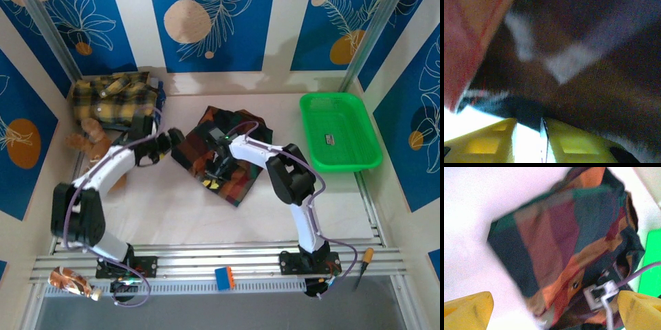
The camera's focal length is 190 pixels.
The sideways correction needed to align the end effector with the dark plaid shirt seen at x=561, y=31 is 1.1 centimeters to the right.
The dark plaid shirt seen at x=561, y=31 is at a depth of 6.6 centimeters.
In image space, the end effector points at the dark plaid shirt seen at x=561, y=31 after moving up.
